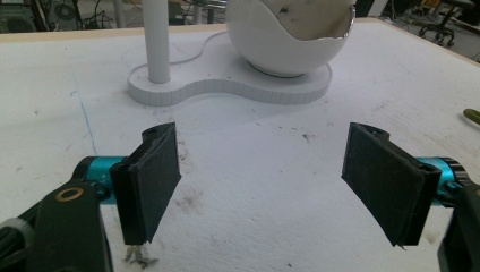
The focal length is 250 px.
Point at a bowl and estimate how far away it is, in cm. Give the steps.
Position in the image: (285, 56)
Endpoints: (229, 36), (343, 43)
Apparent size = √((343 − 229)² + (43 − 36)²) = 114 px
True size ≈ 11.7 cm
Distance from the camera = focal length × true size ÷ apparent size = 250 × 11.7 ÷ 114 = 25.7 cm
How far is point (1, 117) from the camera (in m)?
0.192
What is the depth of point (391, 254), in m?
0.161
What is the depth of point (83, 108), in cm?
21.4
